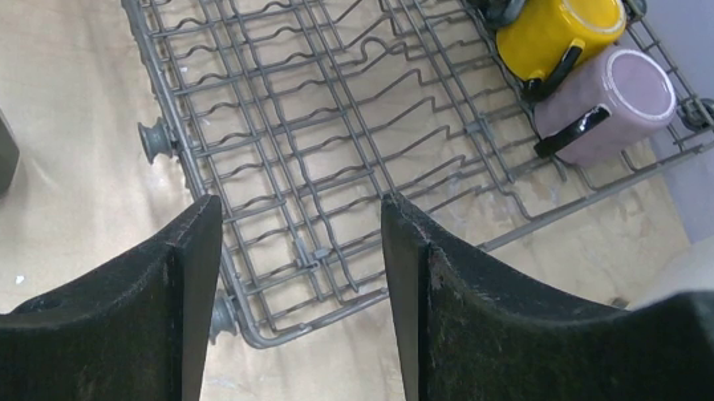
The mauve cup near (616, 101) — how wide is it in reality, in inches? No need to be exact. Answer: 3 in
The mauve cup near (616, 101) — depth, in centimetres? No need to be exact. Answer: 43 cm
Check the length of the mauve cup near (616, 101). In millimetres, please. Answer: 128 mm
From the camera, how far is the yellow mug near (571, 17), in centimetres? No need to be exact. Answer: 46 cm
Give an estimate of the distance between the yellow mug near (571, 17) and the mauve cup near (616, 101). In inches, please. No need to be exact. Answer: 3 in
